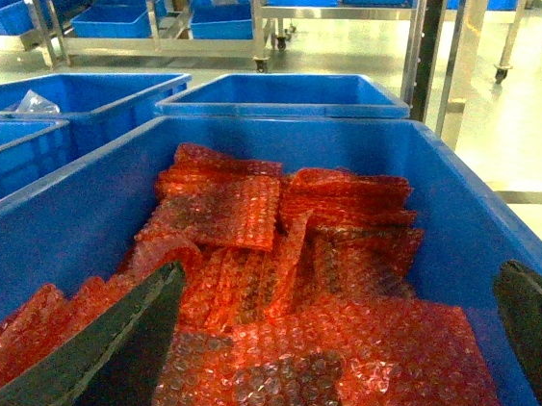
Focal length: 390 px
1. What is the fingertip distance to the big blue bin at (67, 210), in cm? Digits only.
28
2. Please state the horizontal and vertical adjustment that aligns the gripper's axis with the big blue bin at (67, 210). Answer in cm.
20 left, 10 down
